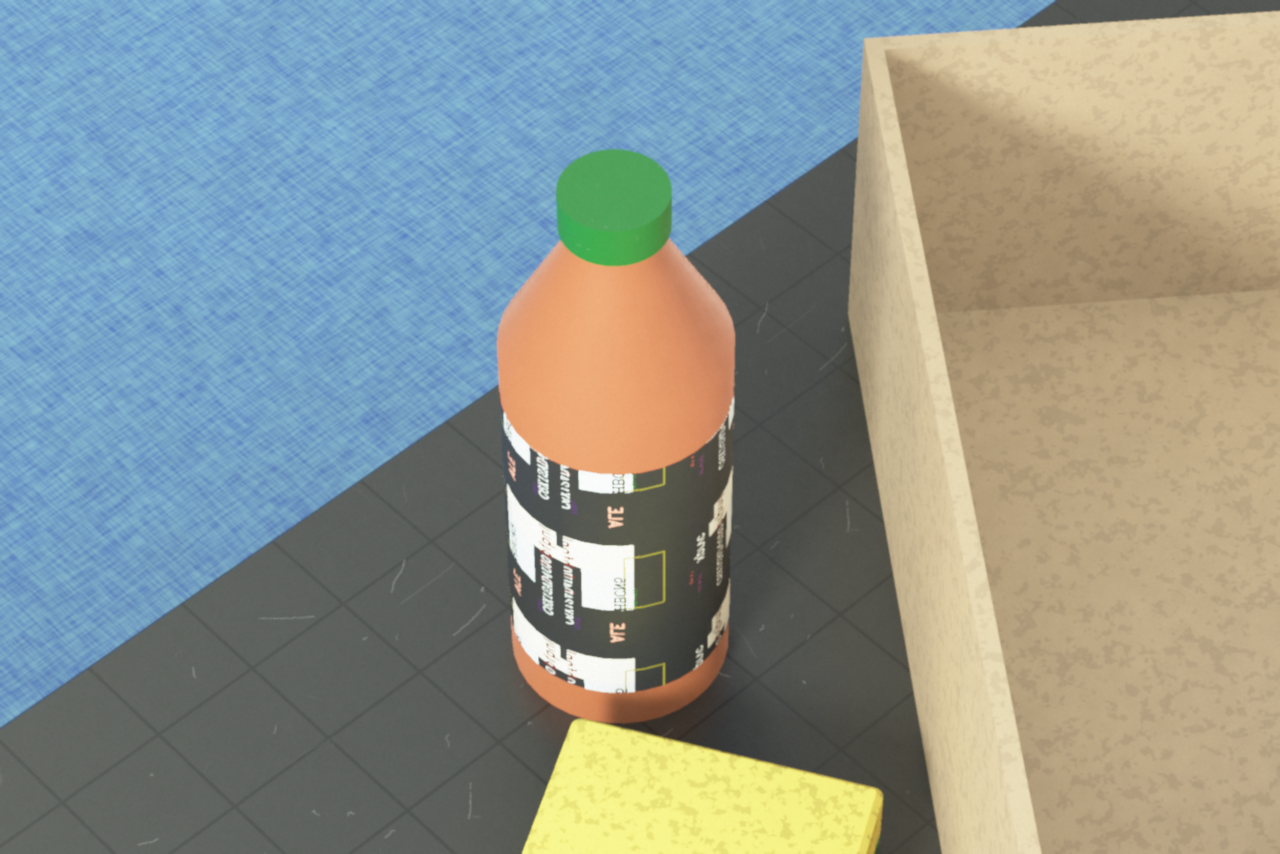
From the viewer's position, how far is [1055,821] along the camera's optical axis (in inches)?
40.51

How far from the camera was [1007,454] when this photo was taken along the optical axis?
44.05 inches

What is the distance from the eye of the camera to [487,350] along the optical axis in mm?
2044

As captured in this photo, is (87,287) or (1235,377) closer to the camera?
(1235,377)

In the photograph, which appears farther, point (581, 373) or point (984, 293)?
point (984, 293)

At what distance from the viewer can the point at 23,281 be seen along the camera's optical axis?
2.08m

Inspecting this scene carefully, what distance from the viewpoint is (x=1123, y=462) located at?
1.12 meters

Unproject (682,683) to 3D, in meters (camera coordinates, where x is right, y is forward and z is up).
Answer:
(0.012, 1.051, -0.075)

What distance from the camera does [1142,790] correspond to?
3.398 ft

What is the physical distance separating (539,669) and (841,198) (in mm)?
226

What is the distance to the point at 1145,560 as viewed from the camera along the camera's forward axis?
3.580 feet

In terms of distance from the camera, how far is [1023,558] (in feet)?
3.58

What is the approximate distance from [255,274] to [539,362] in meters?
1.14

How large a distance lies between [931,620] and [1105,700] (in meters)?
0.07

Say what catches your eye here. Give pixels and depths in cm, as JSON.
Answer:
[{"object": "bottle", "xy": [617, 454], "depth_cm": 96.5}]

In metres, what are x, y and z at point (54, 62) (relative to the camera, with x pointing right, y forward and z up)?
(-0.356, 2.201, 0.222)

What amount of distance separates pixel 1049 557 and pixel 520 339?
211 mm

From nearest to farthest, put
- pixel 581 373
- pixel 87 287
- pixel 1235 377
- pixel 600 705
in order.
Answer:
pixel 581 373
pixel 600 705
pixel 1235 377
pixel 87 287
